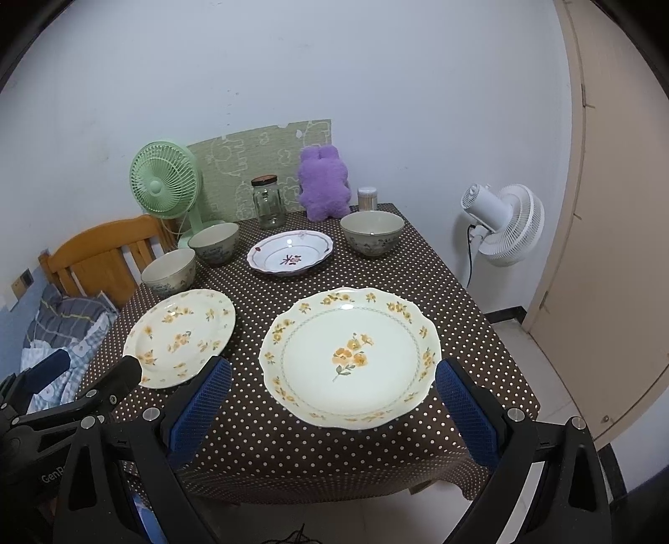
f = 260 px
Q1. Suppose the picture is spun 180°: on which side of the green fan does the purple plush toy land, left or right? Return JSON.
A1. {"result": "left"}

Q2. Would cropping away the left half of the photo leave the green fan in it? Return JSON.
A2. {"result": "no"}

